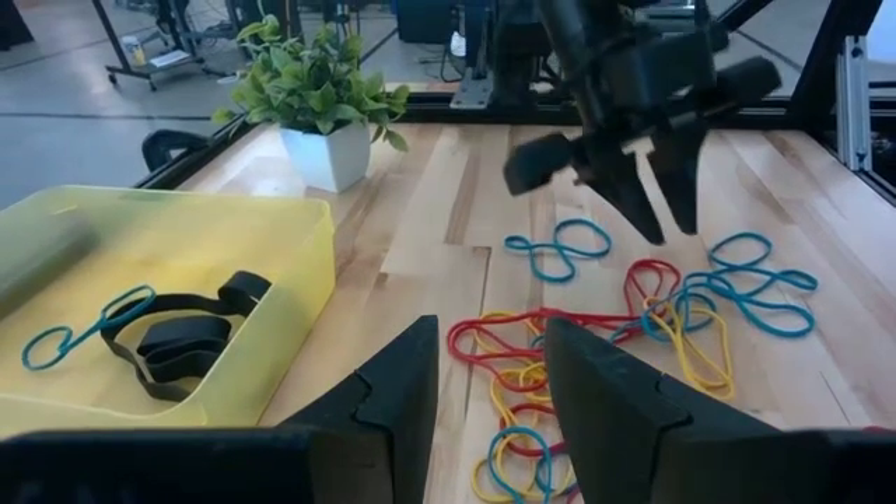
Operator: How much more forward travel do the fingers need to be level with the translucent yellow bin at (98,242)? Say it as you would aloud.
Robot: twenty-seven centimetres
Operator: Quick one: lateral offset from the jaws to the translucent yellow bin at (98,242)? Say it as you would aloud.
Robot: left thirty-two centimetres
